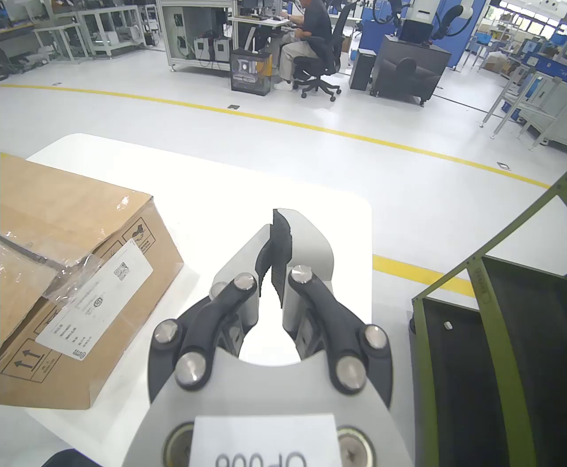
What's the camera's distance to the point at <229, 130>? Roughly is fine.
~1.97 m
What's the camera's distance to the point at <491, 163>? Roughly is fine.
~1.90 m
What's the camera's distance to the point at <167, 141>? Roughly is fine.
~1.79 m
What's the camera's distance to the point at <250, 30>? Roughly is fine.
~2.49 m
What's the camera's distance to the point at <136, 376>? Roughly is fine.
~0.24 m
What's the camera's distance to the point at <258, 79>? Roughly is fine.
~2.54 m
